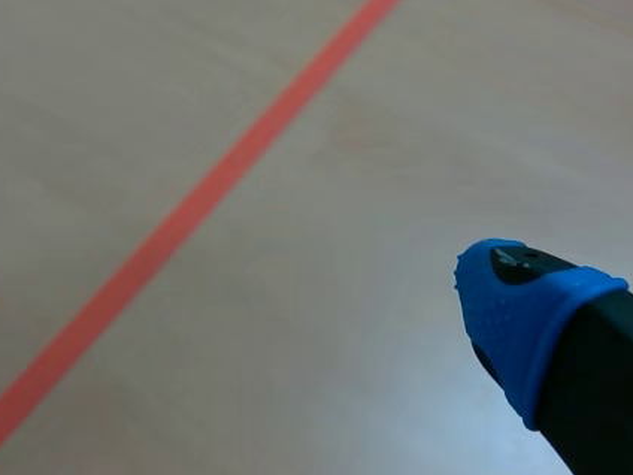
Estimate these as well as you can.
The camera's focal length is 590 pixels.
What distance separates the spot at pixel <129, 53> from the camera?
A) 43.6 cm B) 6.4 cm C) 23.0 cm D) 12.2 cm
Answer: A)
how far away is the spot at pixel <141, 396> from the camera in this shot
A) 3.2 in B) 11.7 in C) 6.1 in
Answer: B)
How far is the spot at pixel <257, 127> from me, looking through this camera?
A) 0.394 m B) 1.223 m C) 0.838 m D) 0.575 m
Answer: A)
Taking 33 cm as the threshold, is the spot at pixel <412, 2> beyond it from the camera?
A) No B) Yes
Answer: B)
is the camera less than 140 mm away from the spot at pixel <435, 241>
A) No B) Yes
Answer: A)
